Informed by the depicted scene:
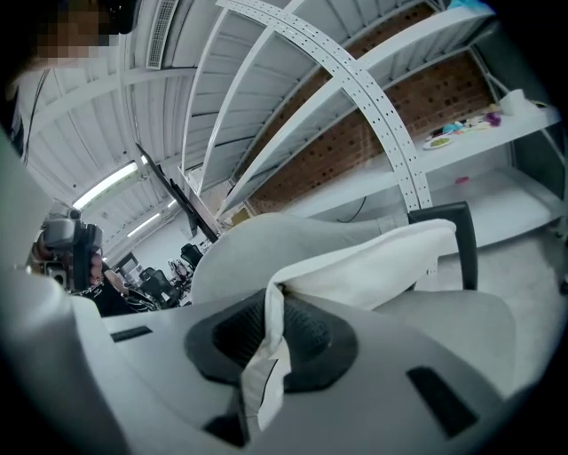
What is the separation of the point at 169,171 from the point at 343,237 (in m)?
3.973

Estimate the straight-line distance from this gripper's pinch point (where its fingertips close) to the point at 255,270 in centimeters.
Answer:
17.7

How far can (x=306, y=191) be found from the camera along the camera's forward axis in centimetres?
147.7

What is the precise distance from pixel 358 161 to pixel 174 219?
5574 millimetres

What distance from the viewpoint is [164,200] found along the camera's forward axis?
3440 millimetres

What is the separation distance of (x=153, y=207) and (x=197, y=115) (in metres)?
3.790

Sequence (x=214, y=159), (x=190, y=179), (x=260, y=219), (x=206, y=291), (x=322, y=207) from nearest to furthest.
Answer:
(x=206, y=291)
(x=260, y=219)
(x=322, y=207)
(x=214, y=159)
(x=190, y=179)

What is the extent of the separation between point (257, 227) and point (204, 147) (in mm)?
1835

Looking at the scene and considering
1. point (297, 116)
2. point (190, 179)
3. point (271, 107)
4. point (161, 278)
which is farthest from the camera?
point (161, 278)

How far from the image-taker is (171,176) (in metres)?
2.896

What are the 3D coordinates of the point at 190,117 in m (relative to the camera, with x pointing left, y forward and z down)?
(0.789, 0.884, -0.979)

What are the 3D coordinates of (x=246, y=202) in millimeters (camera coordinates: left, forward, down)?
(550, 2280, -417)

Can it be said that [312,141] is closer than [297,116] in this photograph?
No

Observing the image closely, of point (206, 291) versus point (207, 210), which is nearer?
point (206, 291)

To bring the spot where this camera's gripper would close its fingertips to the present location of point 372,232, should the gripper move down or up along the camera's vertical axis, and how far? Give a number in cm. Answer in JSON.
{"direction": "up", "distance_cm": 4.1}

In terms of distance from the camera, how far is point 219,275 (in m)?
0.254

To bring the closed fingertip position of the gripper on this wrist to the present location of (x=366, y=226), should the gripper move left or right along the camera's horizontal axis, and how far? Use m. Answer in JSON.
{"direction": "right", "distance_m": 0.185}

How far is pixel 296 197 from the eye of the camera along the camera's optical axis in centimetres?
157.1

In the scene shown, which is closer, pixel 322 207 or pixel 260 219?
pixel 260 219

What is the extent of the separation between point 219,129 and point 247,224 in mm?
908

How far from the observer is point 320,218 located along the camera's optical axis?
1.516 m

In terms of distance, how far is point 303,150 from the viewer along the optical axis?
1203 millimetres

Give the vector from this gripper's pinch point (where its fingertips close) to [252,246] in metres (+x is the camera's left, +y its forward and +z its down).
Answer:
(0.048, 0.181, -0.008)

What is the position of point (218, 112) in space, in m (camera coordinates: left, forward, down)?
(0.618, 1.088, -1.190)

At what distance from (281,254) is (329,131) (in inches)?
46.24

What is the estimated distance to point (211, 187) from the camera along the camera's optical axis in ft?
5.956

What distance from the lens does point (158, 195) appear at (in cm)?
309.5
